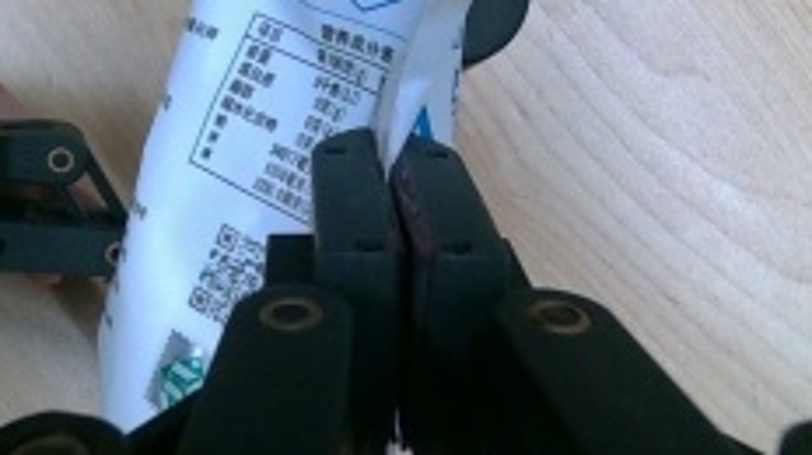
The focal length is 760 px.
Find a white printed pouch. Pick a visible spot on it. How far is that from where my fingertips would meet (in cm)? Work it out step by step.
Where the fingertips would meet: at (376, 226), depth ~ 11.2 cm
White printed pouch: at (348, 12), depth ~ 11.6 cm
Ahead = object depth - fingertip depth = 11.6 - 11.2 = 0.4 cm
Right of the fingertips ~ -0.4 cm
Down from the fingertips ~ -3.2 cm
Straight-line distance = sqrt(ahead**2 + right**2 + down**2) = sqrt(0.4**2 + (-0.4)**2 + (-3.2)**2) = 3.2 cm
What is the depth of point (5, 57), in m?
0.25
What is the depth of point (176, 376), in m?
0.13
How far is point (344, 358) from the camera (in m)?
0.07
